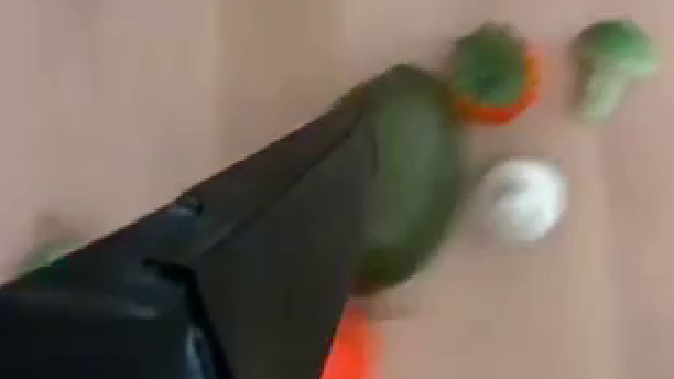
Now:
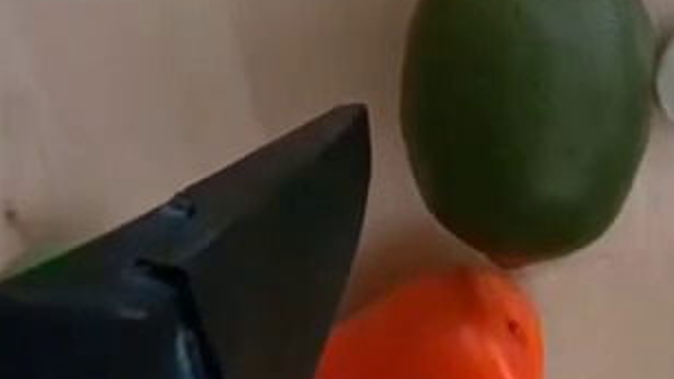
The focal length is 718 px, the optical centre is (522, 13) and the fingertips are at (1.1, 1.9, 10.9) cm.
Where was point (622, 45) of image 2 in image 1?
[445, 161]
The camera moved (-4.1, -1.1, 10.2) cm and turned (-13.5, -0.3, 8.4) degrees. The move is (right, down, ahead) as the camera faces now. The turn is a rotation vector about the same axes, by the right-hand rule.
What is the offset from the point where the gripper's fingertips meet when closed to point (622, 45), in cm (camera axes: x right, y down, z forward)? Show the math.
Same point in image 1: (445, 161)
Lens distortion: small
Without the rotation = (445, 161) rotated by (13.5, 0.3, -8.4) degrees = (460, -1)
Parallax in x = 460 - 622 = -162 px
Pixels from centre = 460 - 522 = -62 px
Depth = (focal length * move right - pixels from centre * move ahead) / parallax = (718 * (-4.1) - (-62) * 10.2) / (-162) = (-2943.8 - (-632.4)) / (-162) = -2311.4 / (-162) = 14.3 cm
Right of the camera = (x - centre x) * depth / focal length = (622 - 522) * 14.3 / 718 = 2.0 cm
Down from the camera = (y - centre y) * depth / focal length = (45 - 13) * 14.3 / 718 = 0.6 cm
Offset = (right, down, depth) - fingertips = (2.0, 0.6, 14.3) - (1.1, 1.9, 10.9) = (0.9, -1.3, 3.4) cm
Between the fingers? no
